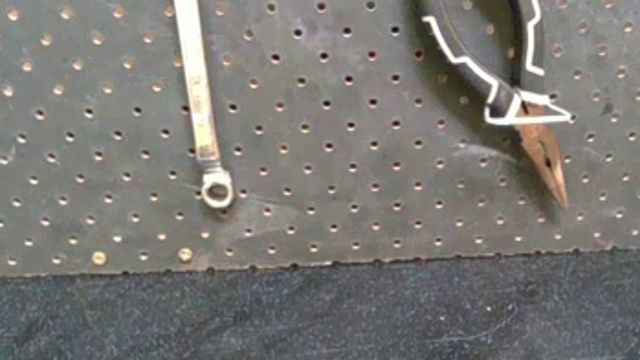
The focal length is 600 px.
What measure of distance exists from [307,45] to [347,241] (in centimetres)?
12.4

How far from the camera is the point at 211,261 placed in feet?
1.26

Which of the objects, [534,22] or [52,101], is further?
[52,101]

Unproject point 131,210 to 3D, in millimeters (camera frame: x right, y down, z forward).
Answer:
(-111, 18, 371)

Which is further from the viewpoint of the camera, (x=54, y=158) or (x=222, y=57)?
(x=54, y=158)

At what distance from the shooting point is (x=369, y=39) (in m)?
0.32

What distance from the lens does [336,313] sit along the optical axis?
34.3 cm

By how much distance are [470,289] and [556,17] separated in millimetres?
164

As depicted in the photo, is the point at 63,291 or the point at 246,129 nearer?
the point at 246,129

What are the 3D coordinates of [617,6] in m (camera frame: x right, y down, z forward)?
(0.162, -0.095, 0.308)

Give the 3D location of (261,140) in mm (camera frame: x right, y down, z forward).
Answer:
(-32, -22, 350)

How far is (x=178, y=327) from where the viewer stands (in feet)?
1.12

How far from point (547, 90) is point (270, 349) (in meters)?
0.21

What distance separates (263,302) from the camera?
35.6cm

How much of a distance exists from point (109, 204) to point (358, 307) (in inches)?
6.29

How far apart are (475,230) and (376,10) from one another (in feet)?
0.49

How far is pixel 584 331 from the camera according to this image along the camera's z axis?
1.018ft

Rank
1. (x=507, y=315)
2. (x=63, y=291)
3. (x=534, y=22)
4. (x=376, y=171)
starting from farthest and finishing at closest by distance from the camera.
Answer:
(x=63, y=291) → (x=376, y=171) → (x=507, y=315) → (x=534, y=22)

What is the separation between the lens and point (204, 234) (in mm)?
376

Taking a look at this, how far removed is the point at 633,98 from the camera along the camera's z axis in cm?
32.9

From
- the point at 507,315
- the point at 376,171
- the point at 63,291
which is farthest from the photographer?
the point at 63,291

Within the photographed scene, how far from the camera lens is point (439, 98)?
1.097 feet

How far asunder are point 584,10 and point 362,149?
0.14 meters
